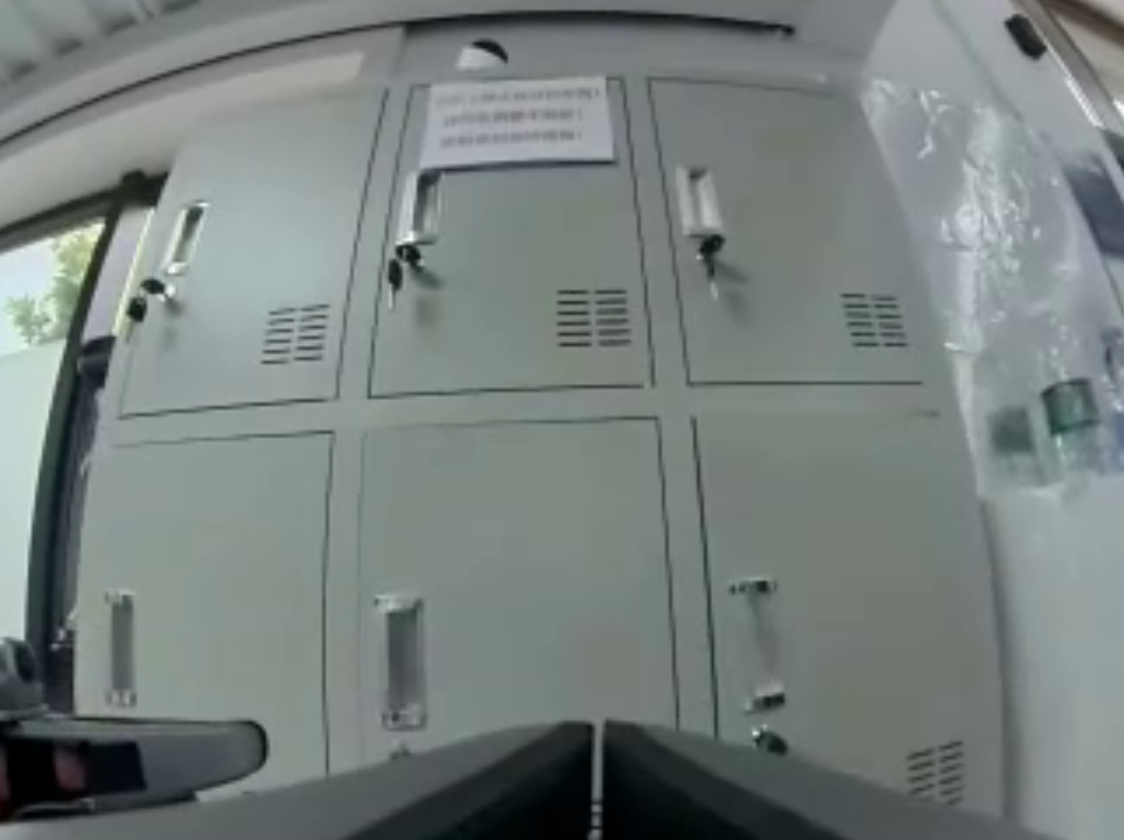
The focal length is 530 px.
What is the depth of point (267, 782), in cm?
37.0
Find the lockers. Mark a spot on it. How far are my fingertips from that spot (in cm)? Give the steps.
Where the fingertips would meet: pixel (558, 714), depth ≈ 10.7 cm
Lockers: pixel (519, 484), depth ≈ 44.2 cm
Forward = object depth − fingertip depth = 44.2 − 10.7 = 33.5 cm
Right of the fingertips ≈ -5.4 cm
Down from the fingertips ≈ -3.7 cm
Distance = √(forward² + right² + down²) = √(33.5² + (-5.4)² + (-3.7)²) = 34.1 cm
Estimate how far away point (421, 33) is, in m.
1.197
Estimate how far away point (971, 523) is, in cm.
44.8
